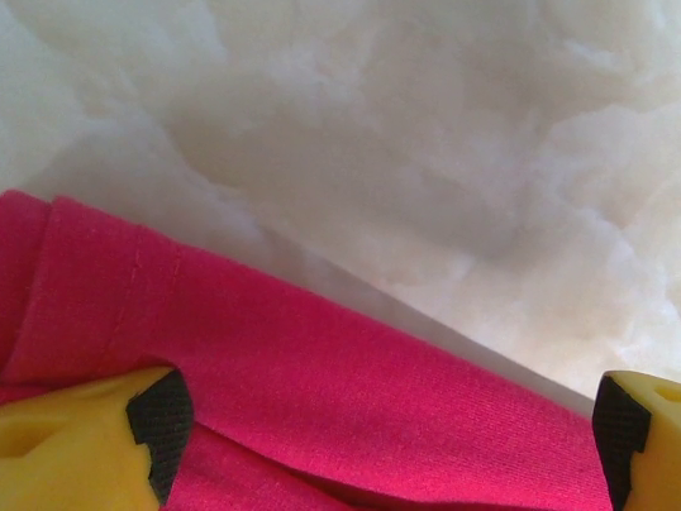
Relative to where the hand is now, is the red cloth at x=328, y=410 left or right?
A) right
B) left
B
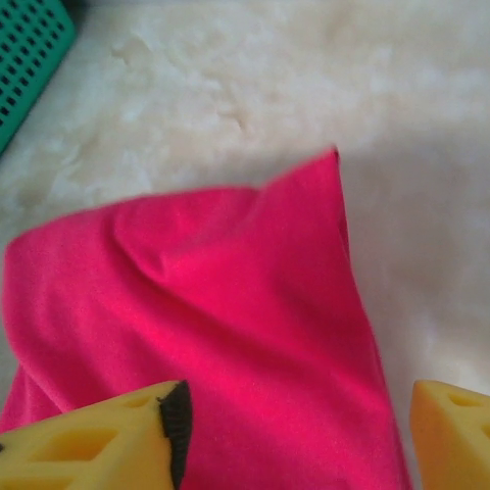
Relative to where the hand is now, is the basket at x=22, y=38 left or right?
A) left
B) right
A
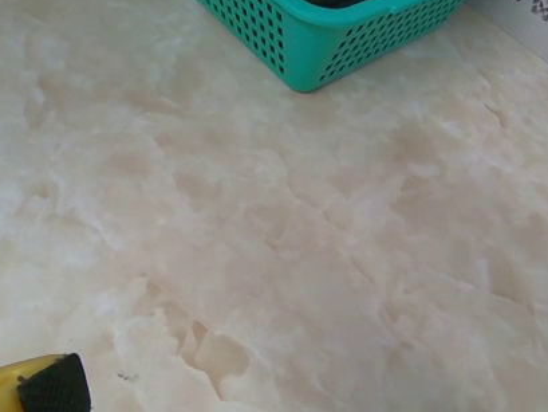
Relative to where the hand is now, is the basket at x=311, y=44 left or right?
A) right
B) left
B
